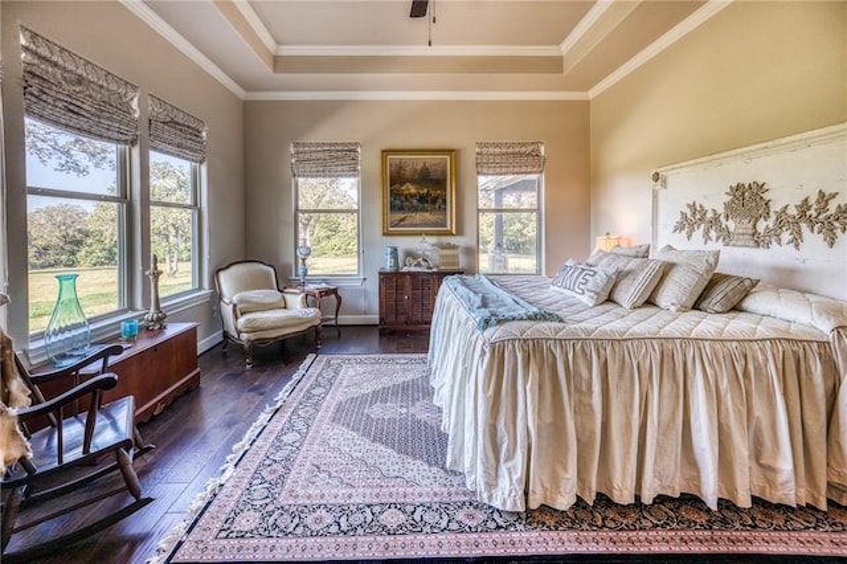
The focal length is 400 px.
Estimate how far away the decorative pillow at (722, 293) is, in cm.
229.9
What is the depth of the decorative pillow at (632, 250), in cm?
319.0
